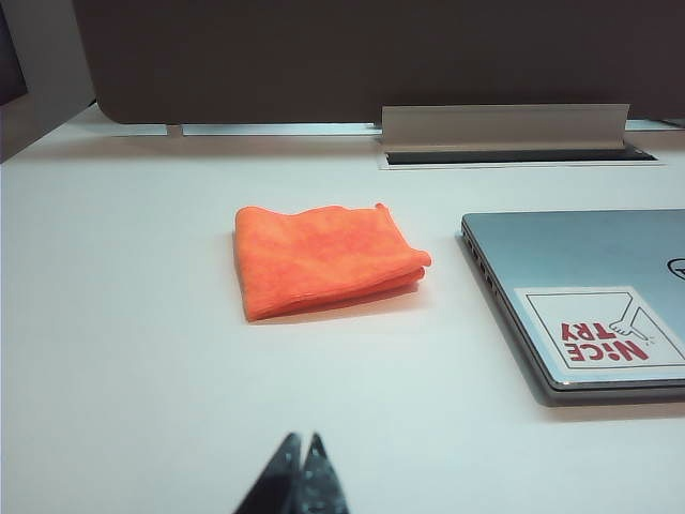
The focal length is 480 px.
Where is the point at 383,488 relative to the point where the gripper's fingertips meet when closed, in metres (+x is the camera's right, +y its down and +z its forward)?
(0.026, 0.080, 0.155)

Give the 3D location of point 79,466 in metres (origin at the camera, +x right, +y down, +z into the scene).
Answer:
(-0.146, 0.112, 0.262)

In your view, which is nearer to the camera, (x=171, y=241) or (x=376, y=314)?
(x=376, y=314)

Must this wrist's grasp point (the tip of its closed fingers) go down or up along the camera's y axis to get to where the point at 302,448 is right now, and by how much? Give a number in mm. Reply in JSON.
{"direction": "down", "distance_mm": 68}

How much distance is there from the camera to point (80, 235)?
0.483 meters

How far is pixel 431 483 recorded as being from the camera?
253mm

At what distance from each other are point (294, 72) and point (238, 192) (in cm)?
24.2

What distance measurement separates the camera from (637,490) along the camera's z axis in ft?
0.818

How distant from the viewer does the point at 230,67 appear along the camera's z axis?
2.300 ft

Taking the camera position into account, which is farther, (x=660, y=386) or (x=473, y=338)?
(x=473, y=338)

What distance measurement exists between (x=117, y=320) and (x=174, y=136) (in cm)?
46.3

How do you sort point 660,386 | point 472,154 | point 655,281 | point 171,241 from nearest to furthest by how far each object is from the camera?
point 660,386, point 655,281, point 171,241, point 472,154

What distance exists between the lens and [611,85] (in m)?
0.751

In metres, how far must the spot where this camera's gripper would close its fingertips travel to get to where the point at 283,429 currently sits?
0.199

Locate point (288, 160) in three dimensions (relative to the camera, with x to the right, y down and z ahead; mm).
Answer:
(-88, -137, 675)

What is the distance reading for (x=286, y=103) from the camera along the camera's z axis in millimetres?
735

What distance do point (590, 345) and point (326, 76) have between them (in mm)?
551

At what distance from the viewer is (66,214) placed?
0.522m

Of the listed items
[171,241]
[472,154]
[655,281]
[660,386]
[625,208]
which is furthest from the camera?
[472,154]

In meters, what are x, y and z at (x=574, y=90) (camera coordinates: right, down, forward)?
(0.343, -0.259, 0.753)

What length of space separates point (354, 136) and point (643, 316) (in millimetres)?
531

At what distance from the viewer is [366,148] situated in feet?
2.391

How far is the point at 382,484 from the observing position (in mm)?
252

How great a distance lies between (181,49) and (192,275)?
1.361 ft

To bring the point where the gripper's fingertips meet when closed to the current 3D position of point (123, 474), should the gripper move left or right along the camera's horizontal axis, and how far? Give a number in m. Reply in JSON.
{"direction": "left", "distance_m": 0.111}

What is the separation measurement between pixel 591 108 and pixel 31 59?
2412 millimetres

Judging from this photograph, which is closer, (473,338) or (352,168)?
(473,338)
